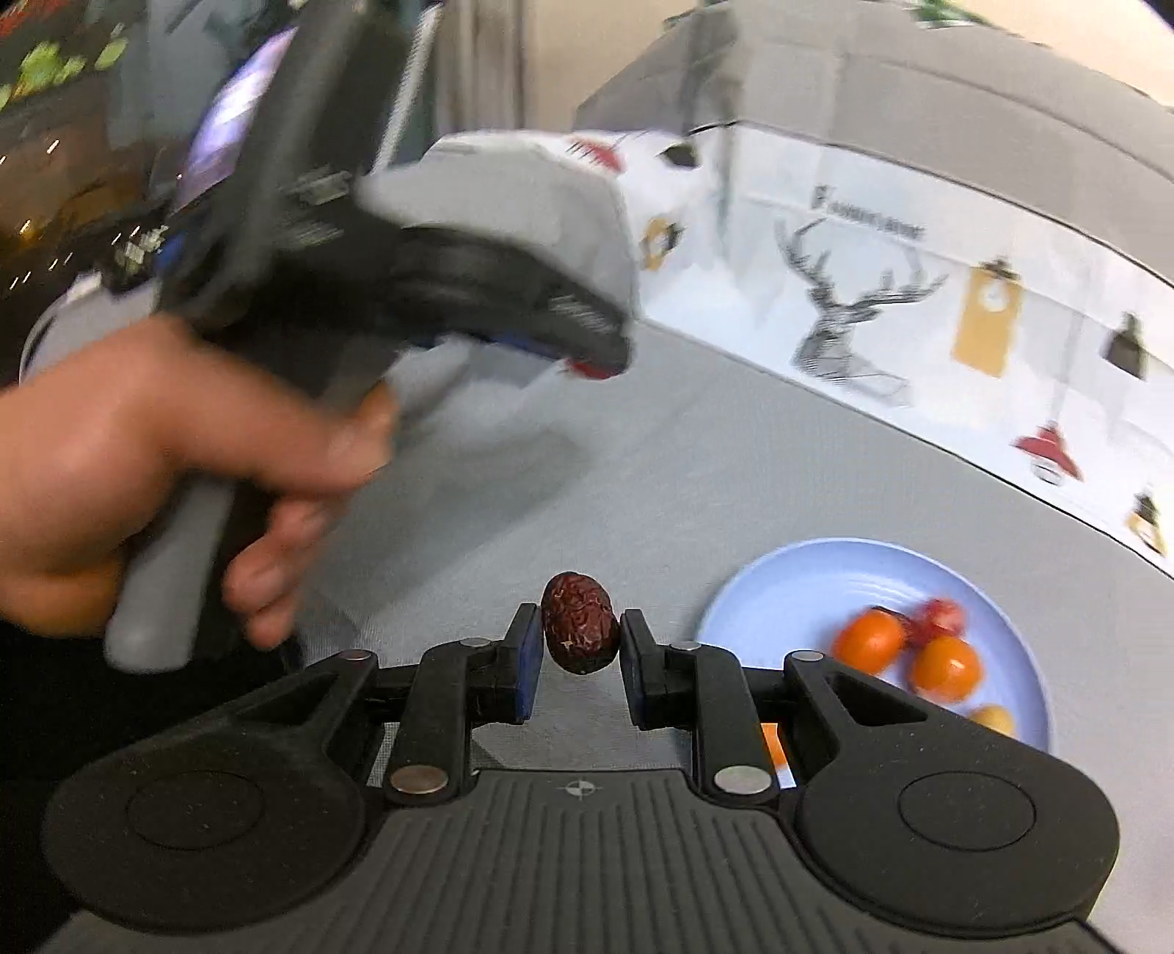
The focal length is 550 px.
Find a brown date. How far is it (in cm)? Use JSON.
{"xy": [580, 627], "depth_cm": 13.2}
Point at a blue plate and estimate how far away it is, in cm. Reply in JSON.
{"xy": [797, 594], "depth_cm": 27.2}
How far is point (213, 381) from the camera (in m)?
0.100
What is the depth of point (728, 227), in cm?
55.8
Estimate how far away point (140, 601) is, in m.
0.108
